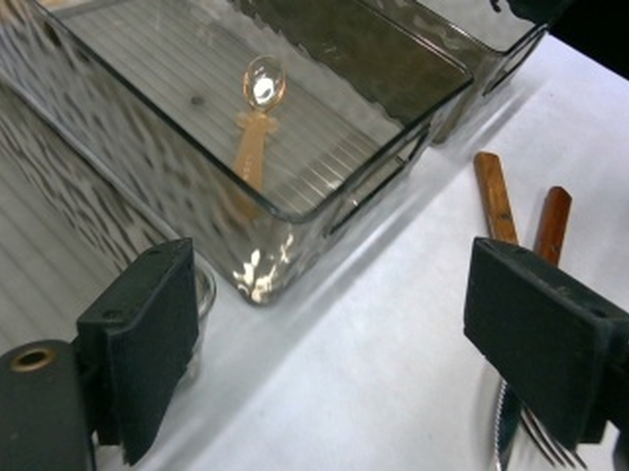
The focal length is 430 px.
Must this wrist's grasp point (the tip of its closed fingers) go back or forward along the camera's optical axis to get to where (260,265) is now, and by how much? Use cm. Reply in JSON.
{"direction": "forward", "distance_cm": 6.4}

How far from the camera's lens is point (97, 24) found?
29.1 centimetres

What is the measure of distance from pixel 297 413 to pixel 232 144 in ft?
0.522

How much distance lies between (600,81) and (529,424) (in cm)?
38.3

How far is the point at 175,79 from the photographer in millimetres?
281

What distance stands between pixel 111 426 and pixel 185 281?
0.032 metres

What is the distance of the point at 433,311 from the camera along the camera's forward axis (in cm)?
23.3

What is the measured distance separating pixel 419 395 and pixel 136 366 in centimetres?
16.7

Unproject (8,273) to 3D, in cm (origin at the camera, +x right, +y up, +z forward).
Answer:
(-13.6, -1.7, 18.4)

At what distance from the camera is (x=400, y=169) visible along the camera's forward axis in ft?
0.787

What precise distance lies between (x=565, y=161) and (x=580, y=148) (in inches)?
1.23

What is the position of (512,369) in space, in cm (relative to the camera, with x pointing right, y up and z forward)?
(4.0, -2.8, 8.9)

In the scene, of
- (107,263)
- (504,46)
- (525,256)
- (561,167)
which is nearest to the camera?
(525,256)

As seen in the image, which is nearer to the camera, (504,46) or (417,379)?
(417,379)

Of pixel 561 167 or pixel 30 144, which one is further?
pixel 561 167

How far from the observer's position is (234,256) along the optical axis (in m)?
0.187

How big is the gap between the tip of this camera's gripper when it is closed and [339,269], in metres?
0.119

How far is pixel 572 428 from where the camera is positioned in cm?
7.4

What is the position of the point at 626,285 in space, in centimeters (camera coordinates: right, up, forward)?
(20.1, -3.3, 28.2)

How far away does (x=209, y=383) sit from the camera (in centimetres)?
18.3

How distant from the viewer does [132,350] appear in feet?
0.215

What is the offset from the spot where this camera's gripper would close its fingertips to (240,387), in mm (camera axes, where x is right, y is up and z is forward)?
(-38, -59, 72)

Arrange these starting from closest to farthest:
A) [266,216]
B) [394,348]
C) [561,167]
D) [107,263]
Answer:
1. [266,216]
2. [107,263]
3. [394,348]
4. [561,167]

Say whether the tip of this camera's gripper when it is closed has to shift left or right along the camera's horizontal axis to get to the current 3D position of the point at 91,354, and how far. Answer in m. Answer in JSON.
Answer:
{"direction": "left", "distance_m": 0.040}

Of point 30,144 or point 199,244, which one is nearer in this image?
point 30,144

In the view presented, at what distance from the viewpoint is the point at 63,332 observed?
0.176 meters

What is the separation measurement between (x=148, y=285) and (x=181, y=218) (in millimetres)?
131
